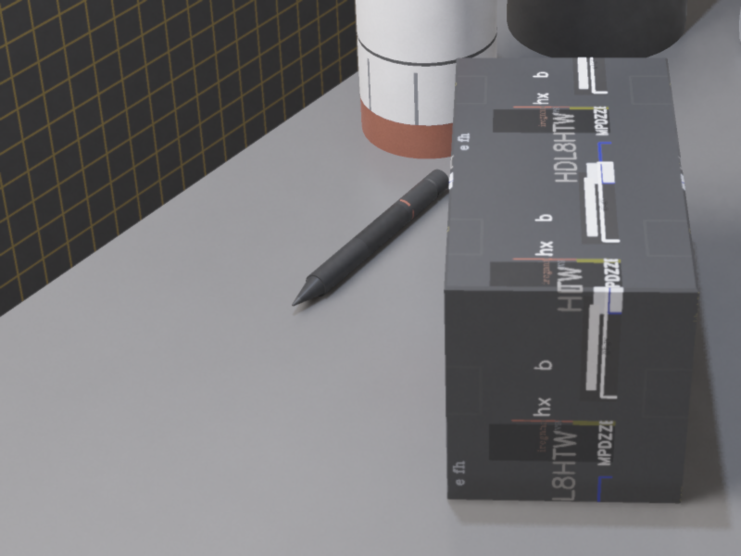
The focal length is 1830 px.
Query: is the pen at [372, 236] nearer to camera compared to the box at [567, 283]
Return a boolean.
Result: false
Query: Going by depth from the camera, is the spot at pixel [6, 63] the nearer one relative to the spot at pixel [427, 191]? Return a boolean.
Result: false
Query: Depth ordering question: the spot at pixel [126, 431] in front of the spot at pixel [316, 25] relative to the camera? Return a boolean.
Result: true
Query: the depth at the spot at pixel [113, 265], in inches? Number only.
Result: 25.6
Query: Next, the distance between the box at [567, 283] and the pen at [372, 236]. [inches] Number only.
Result: 6.1
Query: the depth at the spot at pixel [286, 238], in inches? Number only.
Result: 25.9
Query: depth of the spot at pixel [166, 301]
[inches] Number only.
Result: 24.8
Query: How far are the spot at pixel [126, 431] and the spot at pixel [113, 265] from each other, in inches? Number only.
Result: 3.6
